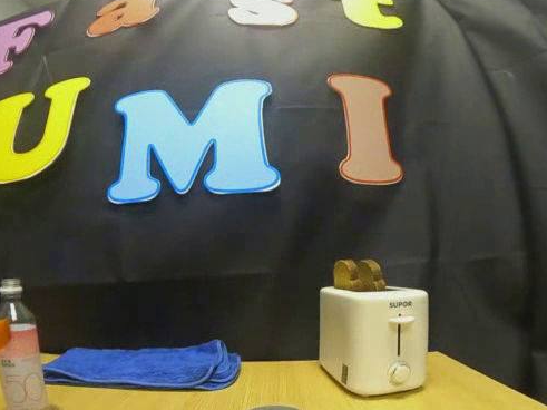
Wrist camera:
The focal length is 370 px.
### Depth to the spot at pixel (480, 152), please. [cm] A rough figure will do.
Approx. 73 cm.

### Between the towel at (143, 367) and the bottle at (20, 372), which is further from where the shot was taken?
The towel.

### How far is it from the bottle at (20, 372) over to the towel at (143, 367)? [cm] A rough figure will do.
Approx. 25 cm.

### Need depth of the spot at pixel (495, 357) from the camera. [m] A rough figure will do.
Approx. 0.58 m.

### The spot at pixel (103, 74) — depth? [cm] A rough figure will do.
Approx. 77 cm.

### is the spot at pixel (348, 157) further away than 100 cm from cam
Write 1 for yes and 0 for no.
0

